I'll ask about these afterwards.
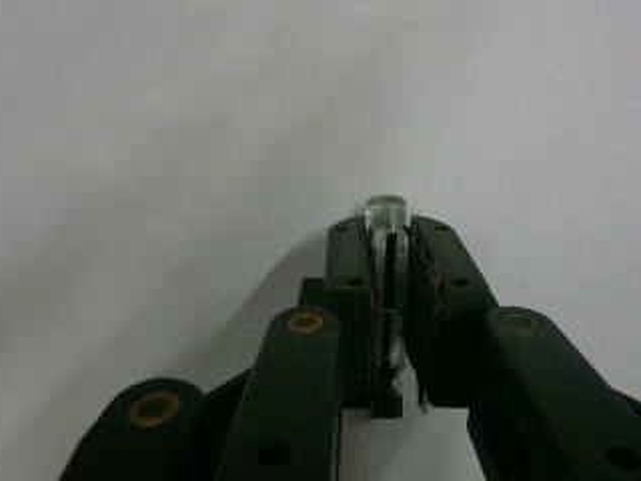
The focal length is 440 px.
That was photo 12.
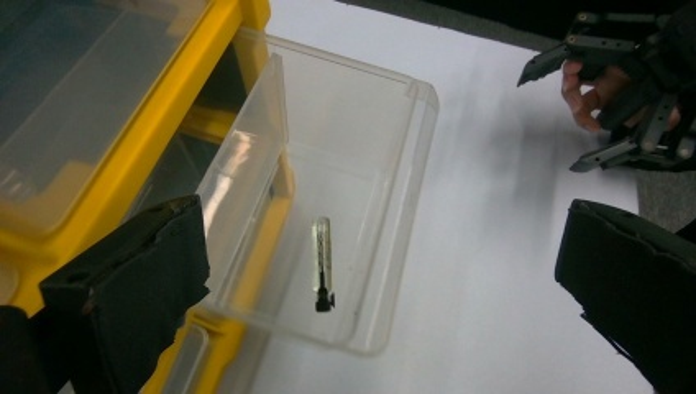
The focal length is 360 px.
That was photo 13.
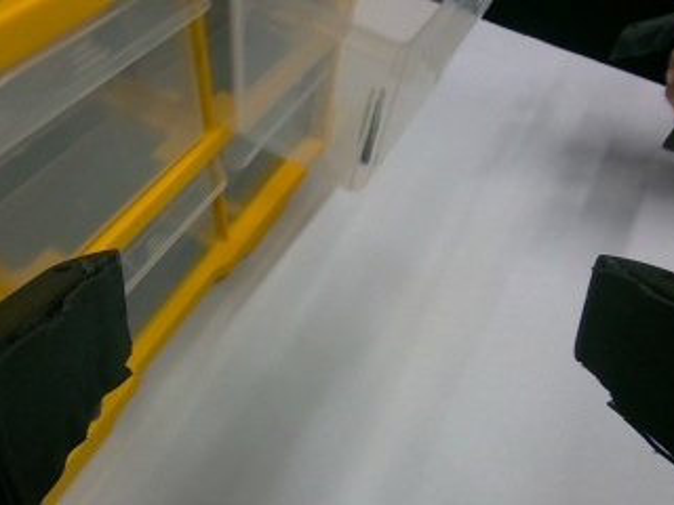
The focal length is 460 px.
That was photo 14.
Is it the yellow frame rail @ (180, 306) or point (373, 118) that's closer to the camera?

Point (373, 118).

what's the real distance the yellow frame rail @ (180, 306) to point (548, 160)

About 343 millimeters.

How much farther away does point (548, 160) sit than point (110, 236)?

About 236 millimeters.

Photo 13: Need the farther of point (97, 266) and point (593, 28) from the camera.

Point (593, 28).

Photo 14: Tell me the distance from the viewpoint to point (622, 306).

About 81 millimeters.

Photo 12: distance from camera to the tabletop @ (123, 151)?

About 117 millimeters.

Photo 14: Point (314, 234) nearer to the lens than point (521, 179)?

Yes.

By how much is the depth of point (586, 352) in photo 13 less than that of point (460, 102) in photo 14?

155 millimeters.

